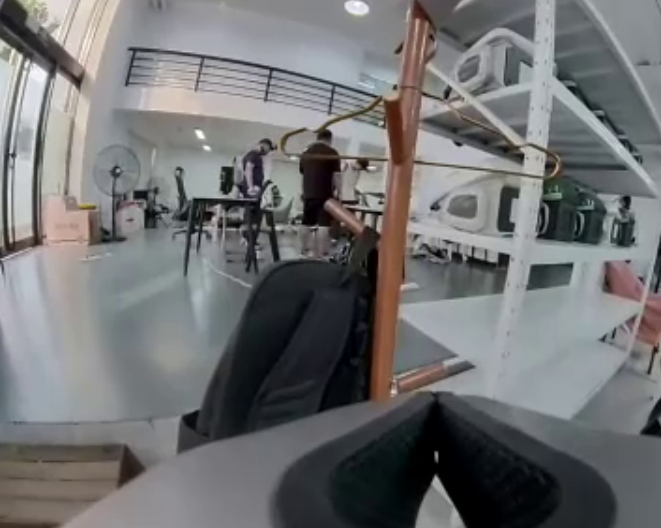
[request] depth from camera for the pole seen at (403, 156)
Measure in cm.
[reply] 30.7cm.
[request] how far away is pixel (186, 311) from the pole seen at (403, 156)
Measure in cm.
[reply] 201.6cm.
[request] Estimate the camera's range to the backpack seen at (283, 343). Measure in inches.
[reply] 13.4in.
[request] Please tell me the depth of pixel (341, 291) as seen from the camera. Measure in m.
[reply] 0.349m.
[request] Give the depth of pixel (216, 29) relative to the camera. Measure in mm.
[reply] 4572mm.
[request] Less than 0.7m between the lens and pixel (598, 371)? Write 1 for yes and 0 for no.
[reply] 0
